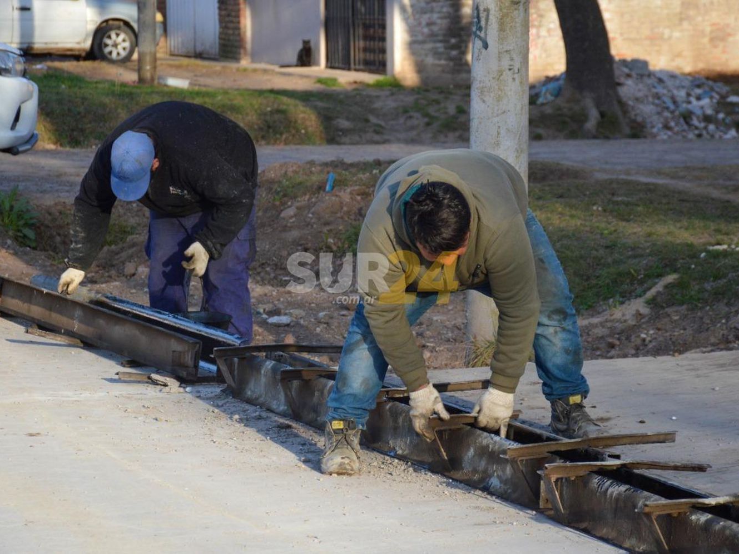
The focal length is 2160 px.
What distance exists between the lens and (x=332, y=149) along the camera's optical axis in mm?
32376

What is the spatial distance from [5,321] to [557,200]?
945 centimetres

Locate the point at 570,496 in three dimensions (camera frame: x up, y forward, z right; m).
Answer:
(-0.80, 7.85, 0.73)

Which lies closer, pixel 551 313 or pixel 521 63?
pixel 551 313

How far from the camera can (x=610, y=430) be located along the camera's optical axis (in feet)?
32.9

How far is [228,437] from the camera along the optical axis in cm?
988

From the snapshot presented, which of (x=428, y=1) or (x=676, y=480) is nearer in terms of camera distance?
(x=676, y=480)

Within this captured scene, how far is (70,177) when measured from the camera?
25.6m

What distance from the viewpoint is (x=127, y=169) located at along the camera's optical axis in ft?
36.8

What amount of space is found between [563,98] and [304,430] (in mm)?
29057

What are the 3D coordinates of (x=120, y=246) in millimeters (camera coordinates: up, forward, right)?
(308, 21815, -2510)

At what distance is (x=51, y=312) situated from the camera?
13.8m

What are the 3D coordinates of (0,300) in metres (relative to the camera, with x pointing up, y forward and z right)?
(-0.16, 14.68, -2.50)

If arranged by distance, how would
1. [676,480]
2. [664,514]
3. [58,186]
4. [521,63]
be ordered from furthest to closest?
[58,186]
[521,63]
[676,480]
[664,514]

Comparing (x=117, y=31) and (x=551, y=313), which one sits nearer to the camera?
(x=551, y=313)

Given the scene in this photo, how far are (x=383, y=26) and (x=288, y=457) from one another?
36955mm

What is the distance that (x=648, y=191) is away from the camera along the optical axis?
23981 millimetres

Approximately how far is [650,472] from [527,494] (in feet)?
1.88

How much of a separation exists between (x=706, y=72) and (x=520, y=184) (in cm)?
4061

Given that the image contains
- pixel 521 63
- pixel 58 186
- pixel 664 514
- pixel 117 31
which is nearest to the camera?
pixel 664 514

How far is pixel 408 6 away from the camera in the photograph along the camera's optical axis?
145 feet

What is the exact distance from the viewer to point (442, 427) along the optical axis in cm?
884

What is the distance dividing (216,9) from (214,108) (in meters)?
21.9
